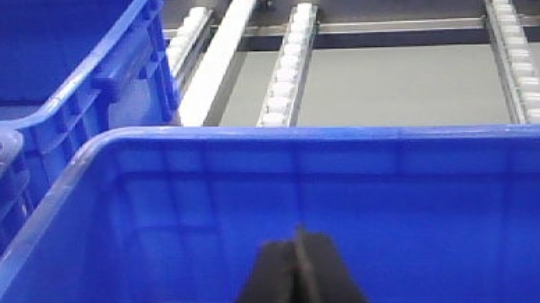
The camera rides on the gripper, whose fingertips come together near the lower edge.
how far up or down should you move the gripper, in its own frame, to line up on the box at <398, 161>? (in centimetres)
It's 12.5 centimetres down in the gripper's frame.
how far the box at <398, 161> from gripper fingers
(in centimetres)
34.4 centimetres, roughly.
